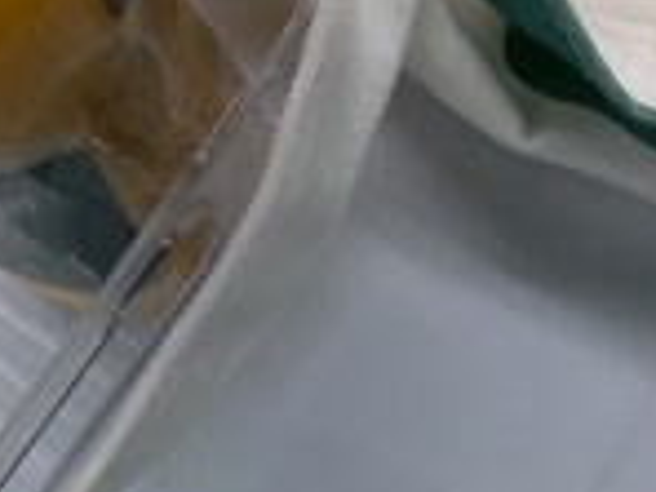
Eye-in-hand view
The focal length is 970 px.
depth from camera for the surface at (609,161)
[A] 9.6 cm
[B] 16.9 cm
[B] 16.9 cm

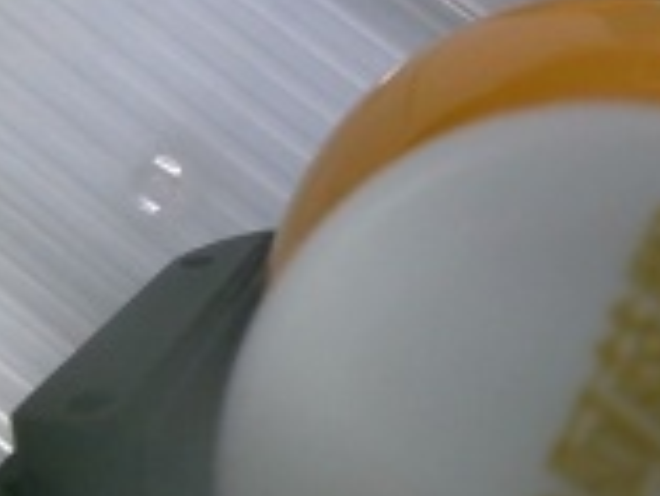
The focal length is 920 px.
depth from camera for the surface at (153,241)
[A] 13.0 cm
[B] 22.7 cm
[B] 22.7 cm

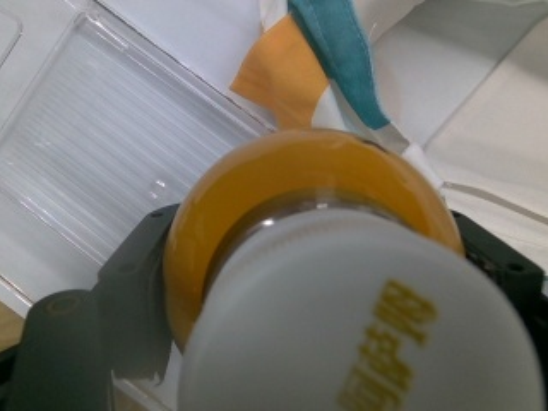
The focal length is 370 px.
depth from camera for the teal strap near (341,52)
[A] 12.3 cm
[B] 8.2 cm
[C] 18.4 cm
[C] 18.4 cm

